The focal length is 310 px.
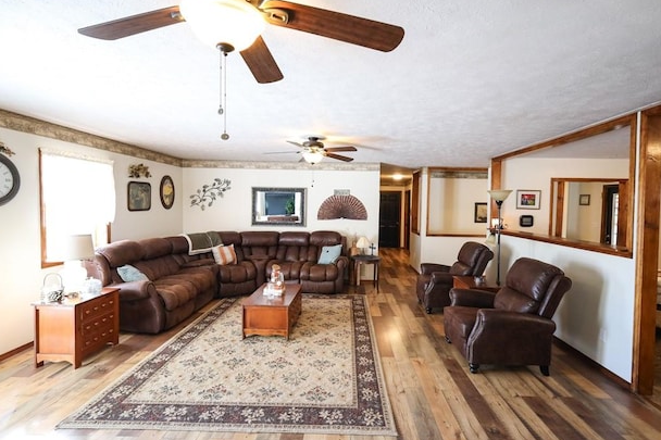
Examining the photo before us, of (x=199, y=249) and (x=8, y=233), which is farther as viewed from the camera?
(x=199, y=249)

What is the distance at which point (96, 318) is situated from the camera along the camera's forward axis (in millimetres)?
3047

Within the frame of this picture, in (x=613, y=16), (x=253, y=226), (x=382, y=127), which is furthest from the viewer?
(x=253, y=226)

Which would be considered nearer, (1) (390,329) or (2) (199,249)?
(1) (390,329)

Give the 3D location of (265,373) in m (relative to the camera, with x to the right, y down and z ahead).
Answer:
(-0.57, 1.36, 2.79)

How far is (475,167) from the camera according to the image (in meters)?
6.42

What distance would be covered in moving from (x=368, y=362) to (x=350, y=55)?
2.62 meters

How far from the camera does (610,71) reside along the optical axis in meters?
1.93

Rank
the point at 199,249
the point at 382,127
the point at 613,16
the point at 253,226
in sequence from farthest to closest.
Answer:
1. the point at 253,226
2. the point at 199,249
3. the point at 382,127
4. the point at 613,16

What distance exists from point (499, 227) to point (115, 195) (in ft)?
17.7

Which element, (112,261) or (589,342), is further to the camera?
(112,261)

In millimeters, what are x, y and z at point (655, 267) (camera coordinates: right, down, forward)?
(2696, 398, 2610)

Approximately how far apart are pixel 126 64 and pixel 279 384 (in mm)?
2597

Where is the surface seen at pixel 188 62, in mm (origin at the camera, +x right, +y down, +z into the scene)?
(-876, -973, 1927)

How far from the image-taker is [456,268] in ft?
15.6

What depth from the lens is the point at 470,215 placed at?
6.93 m

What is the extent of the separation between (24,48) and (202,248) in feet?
12.5

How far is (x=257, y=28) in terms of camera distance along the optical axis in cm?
109

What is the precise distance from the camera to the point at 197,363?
9.68ft

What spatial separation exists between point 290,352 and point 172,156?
14.5 feet

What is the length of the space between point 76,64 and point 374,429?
3.08 metres

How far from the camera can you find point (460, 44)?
1.65 meters

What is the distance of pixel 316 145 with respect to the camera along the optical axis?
12.4 feet
